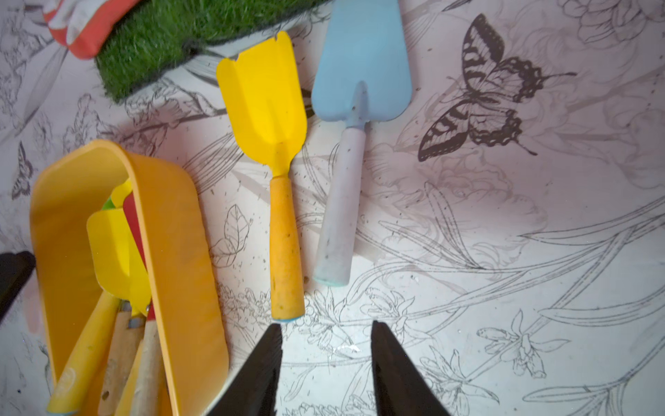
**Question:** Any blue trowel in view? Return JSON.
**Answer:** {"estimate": true}

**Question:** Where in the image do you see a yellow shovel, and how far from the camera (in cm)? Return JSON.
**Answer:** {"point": [266, 104], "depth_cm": 20}

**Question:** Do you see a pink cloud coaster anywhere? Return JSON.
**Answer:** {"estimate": false}

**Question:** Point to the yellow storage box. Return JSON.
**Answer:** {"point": [173, 223]}

